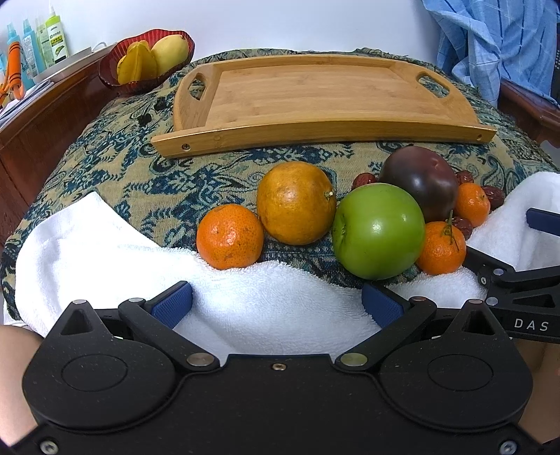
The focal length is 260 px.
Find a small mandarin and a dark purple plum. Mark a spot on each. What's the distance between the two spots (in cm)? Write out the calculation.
Small mandarin: at (229, 236), depth ≈ 14.6 cm
Dark purple plum: at (424, 179), depth ≈ 15.7 cm
Difference across the image ≈ 13.2 cm
Depth difference = 15.7 - 14.6 = 1.1 cm
Distance = √(difference across the image² + depth difference²) = √(13.2² + 1.1²) = 13.2 cm
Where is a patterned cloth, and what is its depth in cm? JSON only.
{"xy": [105, 168], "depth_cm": 24.1}
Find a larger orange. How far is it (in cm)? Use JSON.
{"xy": [296, 203], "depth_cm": 14.6}
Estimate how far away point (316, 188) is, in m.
0.15
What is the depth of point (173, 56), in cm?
40.4
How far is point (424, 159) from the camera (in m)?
0.17
